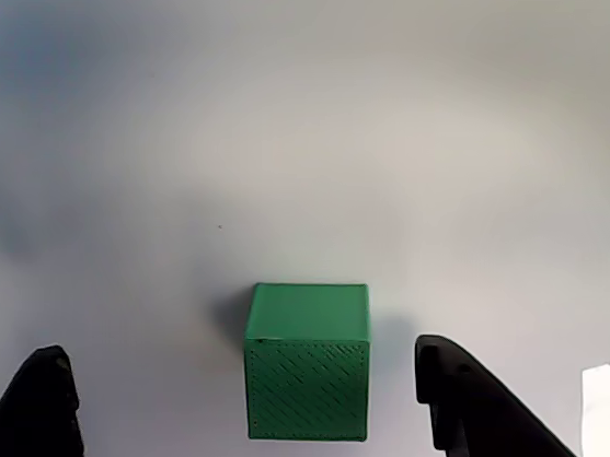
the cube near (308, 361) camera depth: 10cm
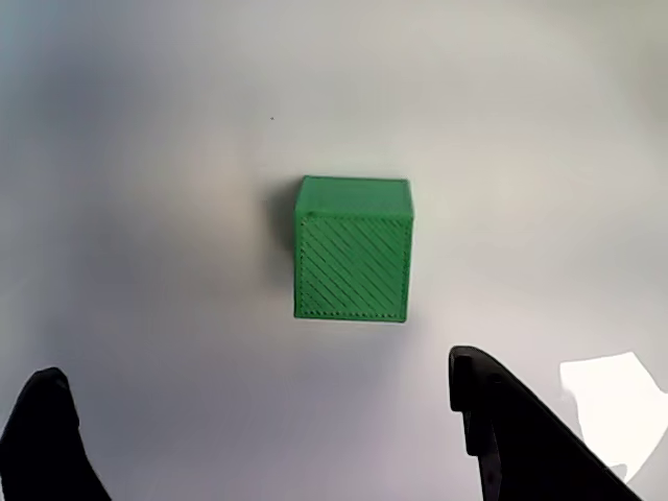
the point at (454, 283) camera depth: 13cm
